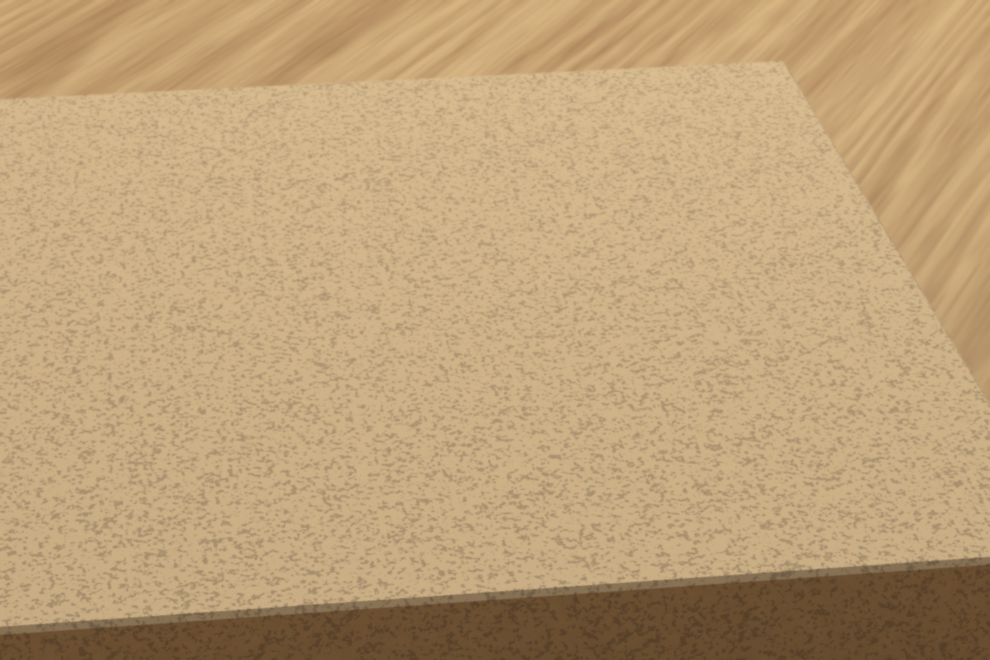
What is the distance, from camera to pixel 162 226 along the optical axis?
45.7 centimetres

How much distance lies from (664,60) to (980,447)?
250 mm

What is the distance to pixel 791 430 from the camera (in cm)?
39.1

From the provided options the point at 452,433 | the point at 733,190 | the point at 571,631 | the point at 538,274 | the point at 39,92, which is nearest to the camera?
the point at 571,631

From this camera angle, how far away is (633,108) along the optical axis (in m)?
0.505

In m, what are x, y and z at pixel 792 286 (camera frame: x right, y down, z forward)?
(0.051, -0.008, 0.435)

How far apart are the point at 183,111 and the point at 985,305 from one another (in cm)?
16.5

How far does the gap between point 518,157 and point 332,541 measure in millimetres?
139

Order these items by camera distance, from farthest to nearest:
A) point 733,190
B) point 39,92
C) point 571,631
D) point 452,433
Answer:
point 39,92
point 733,190
point 452,433
point 571,631

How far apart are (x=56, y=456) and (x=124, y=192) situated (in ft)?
0.317

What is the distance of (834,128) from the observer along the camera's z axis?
582mm

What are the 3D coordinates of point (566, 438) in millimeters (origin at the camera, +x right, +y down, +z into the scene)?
(11, 17, 389)

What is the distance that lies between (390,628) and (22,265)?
0.413 ft

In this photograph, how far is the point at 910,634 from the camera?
0.363m

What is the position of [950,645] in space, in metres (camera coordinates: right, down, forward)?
(0.066, 0.046, 0.365)

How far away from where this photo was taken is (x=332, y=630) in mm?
350

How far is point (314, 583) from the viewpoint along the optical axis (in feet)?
1.160

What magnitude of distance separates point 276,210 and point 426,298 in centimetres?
4.6

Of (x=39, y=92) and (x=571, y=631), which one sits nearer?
(x=571, y=631)

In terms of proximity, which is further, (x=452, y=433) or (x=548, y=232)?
(x=548, y=232)

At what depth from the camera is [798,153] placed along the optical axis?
0.485m

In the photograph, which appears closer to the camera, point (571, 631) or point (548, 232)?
point (571, 631)

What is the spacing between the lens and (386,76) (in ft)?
2.003
